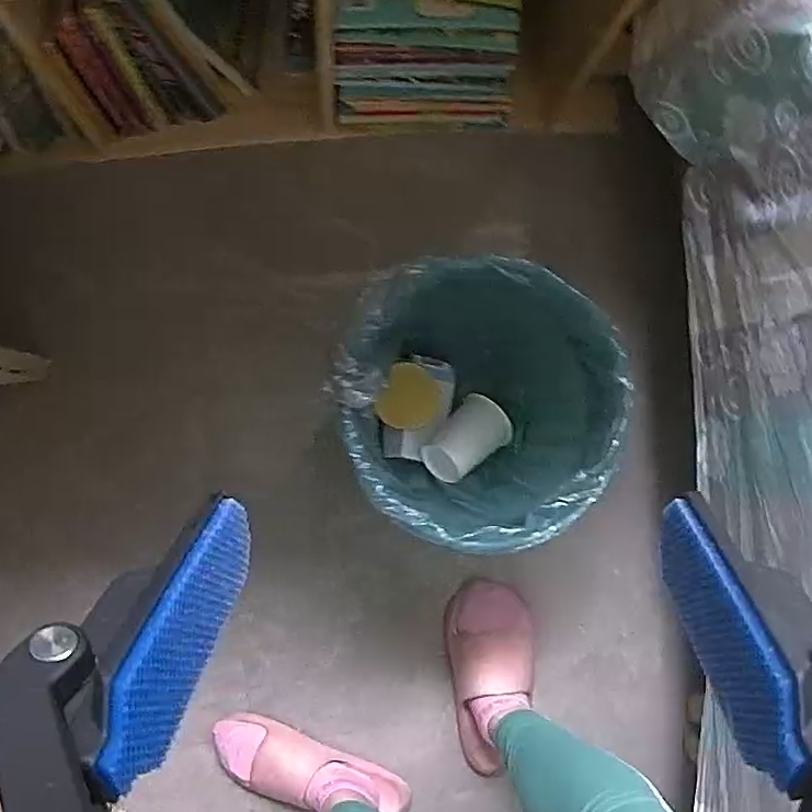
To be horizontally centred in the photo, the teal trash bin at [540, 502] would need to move left.
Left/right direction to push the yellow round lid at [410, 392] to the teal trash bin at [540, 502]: right.
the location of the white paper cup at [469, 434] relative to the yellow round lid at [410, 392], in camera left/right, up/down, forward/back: 0.06 metres right, 0.04 metres down and 0.00 metres back
